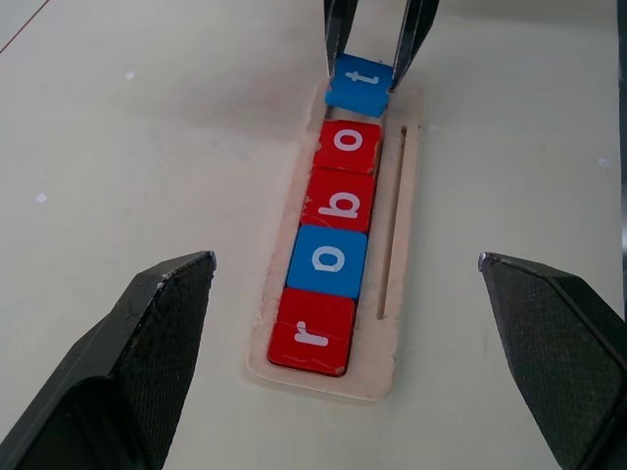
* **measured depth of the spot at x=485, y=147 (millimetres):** 203
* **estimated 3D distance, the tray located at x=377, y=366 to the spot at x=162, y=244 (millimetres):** 115
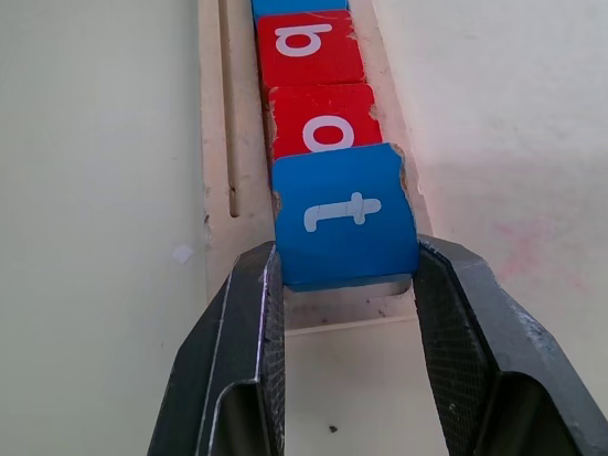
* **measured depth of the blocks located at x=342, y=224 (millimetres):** 95
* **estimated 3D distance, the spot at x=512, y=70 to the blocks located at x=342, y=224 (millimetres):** 95
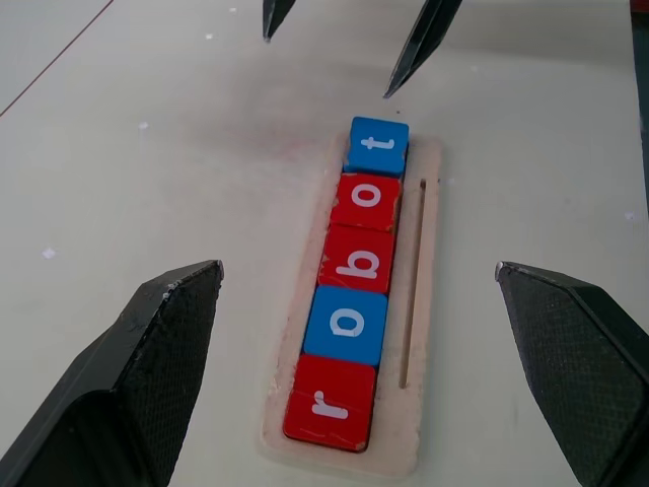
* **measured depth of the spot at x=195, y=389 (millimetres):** 83
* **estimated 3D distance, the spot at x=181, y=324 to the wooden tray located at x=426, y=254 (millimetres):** 134
